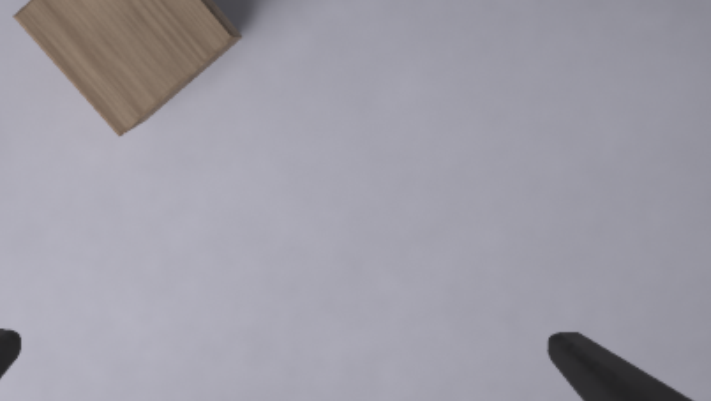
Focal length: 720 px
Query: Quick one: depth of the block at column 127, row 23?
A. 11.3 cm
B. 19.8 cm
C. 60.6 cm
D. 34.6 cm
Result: B.
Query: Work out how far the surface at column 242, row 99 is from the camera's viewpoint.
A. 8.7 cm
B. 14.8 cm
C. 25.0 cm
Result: C.
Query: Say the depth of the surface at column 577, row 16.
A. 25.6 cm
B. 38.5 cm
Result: A.
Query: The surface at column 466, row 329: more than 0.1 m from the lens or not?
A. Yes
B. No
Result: A.
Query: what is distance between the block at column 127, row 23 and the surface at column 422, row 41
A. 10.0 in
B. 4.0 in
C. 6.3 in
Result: B.
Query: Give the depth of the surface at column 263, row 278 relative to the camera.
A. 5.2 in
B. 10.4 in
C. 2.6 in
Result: B.
